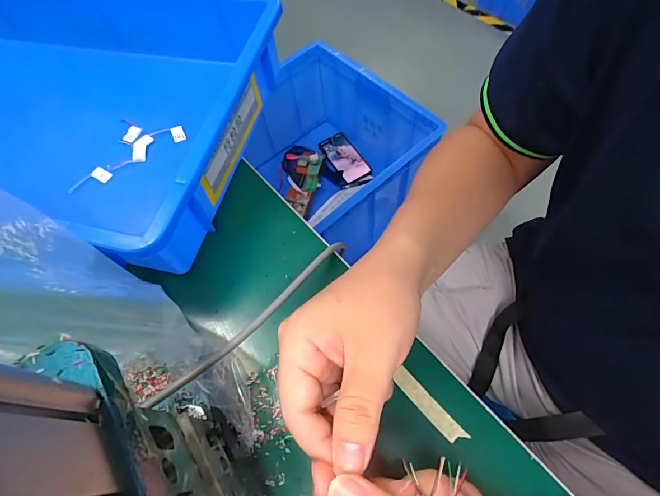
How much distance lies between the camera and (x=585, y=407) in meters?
0.38

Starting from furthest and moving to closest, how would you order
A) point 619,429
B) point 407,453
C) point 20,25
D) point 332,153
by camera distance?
point 332,153 → point 20,25 → point 619,429 → point 407,453

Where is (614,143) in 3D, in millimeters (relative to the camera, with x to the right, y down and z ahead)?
(187, -68, 258)

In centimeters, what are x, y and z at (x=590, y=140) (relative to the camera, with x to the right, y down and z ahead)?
(18.4, -7.5, 27.7)

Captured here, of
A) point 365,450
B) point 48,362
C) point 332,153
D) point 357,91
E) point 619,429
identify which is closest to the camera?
point 48,362

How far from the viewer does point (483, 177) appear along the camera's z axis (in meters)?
0.35

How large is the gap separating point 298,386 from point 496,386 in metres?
0.40

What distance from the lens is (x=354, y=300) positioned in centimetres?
21.8

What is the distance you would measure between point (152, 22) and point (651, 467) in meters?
0.65

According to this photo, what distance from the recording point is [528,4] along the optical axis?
48.26 inches

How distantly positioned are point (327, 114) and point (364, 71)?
24.5 centimetres

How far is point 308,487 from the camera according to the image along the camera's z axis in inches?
10.27

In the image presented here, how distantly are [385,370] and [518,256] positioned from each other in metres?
0.36

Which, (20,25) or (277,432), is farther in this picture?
(20,25)

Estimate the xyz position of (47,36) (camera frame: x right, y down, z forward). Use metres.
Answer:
(-0.330, -0.247, 0.469)

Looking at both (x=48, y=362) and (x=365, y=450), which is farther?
(x=365, y=450)

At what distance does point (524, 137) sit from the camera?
1.139 ft

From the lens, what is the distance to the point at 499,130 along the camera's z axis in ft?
1.16

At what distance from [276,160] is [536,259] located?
80.1 centimetres

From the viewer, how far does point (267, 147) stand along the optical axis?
1.04m

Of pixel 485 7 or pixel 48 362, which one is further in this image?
pixel 485 7

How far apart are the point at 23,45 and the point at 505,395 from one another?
73.3 cm

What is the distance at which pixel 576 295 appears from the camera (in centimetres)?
35.1
